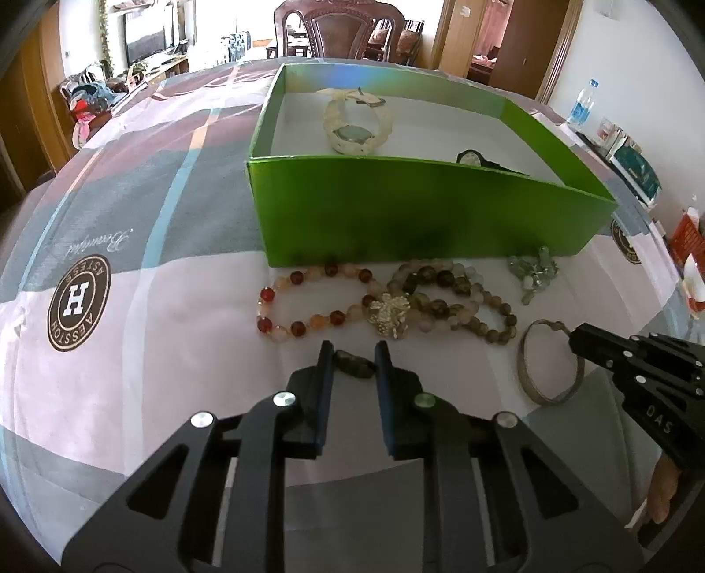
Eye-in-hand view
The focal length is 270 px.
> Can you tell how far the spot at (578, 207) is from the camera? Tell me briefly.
Maybe 5.4 in.
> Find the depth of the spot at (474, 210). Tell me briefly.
The camera is 5.2 in from the spot at (474, 210).
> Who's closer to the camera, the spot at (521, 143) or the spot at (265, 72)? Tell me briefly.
The closer one is the spot at (521, 143).
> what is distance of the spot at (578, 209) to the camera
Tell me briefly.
I'd say 5.4 in.
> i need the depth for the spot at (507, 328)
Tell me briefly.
Close to 5.7 in.
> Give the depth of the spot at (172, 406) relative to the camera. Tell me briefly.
I'd estimate 4.0 in.
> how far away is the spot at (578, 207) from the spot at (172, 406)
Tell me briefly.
Straight line: 10.9 in.
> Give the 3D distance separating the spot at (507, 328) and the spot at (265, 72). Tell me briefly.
It's about 22.5 in.
